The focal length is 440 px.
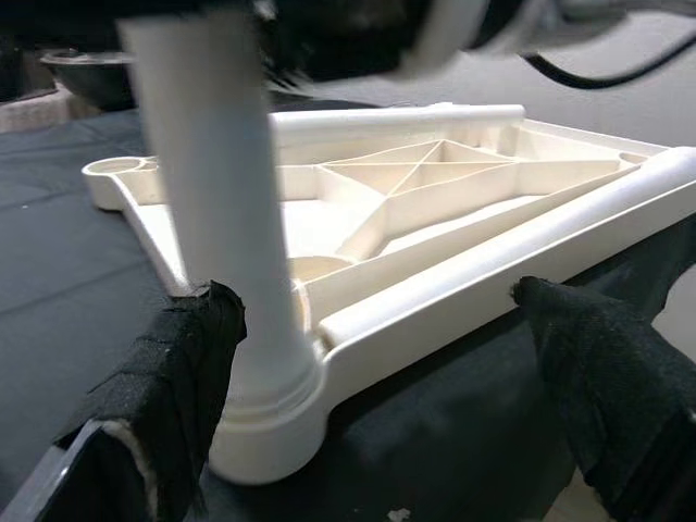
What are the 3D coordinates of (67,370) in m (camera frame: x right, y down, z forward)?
(-0.146, 0.057, 0.227)

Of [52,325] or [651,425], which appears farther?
[52,325]

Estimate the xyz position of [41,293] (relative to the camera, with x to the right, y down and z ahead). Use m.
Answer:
(-0.208, 0.021, 0.295)

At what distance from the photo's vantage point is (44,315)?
271 millimetres

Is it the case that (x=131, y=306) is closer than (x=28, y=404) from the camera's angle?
No

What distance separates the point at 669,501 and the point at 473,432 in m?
0.134

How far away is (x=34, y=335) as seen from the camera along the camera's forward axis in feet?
0.836

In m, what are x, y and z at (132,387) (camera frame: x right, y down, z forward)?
(-0.031, 0.018, 0.063)

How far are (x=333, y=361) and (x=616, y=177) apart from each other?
26.0 cm

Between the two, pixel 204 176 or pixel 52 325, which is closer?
pixel 204 176

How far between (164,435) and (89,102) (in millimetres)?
1013

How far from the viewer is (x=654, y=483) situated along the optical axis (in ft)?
0.202

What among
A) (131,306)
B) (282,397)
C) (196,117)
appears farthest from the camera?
(131,306)

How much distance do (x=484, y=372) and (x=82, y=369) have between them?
207 millimetres

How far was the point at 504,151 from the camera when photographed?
1.592 ft

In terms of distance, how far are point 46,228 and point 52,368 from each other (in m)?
0.203

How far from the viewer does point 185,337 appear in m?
0.074

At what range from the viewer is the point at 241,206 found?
13.0cm

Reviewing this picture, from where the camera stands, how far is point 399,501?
16.3 centimetres

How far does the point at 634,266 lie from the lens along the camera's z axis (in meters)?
0.295

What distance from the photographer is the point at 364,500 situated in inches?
6.40

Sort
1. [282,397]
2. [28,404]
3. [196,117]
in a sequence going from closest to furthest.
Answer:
[196,117], [282,397], [28,404]

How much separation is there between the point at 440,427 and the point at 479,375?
0.038 meters
